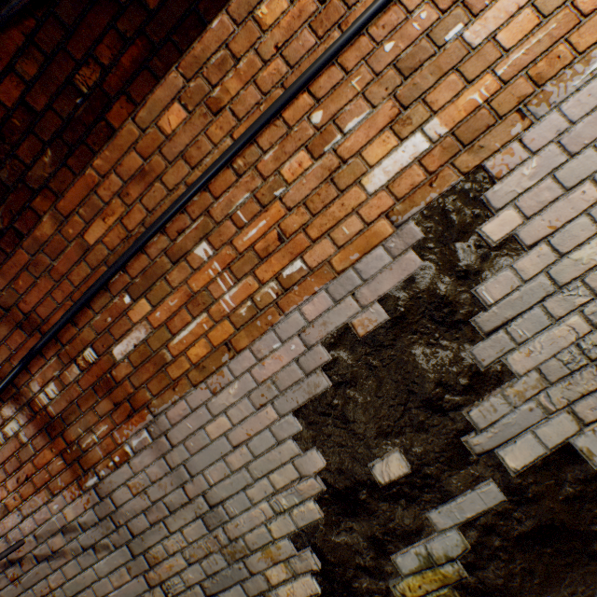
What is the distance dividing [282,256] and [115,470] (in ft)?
5.12

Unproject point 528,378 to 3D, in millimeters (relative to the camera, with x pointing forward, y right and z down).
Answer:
(1146, 882, 306)

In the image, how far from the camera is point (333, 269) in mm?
1343

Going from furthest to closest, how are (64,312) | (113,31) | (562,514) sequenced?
(64,312)
(113,31)
(562,514)

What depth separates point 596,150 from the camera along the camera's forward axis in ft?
3.55

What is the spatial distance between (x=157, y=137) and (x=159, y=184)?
212 mm

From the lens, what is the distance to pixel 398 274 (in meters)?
1.24

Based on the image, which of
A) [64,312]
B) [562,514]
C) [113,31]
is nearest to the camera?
[562,514]

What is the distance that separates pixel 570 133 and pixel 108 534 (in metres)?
2.96

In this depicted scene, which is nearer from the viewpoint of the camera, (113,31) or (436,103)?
(436,103)

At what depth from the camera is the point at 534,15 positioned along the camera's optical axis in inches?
43.6

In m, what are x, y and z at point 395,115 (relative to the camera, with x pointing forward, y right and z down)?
(1.24, 0.41, -0.76)

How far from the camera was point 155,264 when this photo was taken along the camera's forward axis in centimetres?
155

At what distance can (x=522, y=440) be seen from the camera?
1.16m

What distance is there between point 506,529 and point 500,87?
5.68 ft

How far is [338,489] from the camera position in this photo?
1.37 m

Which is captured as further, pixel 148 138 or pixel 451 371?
pixel 148 138

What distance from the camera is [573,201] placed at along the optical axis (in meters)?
1.10

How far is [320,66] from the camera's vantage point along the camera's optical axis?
1.25 metres

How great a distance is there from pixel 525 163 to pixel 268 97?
1088mm

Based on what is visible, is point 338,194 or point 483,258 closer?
point 483,258

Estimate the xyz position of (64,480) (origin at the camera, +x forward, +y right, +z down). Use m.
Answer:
(1.80, -1.41, 1.10)

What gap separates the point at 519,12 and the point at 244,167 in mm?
1203
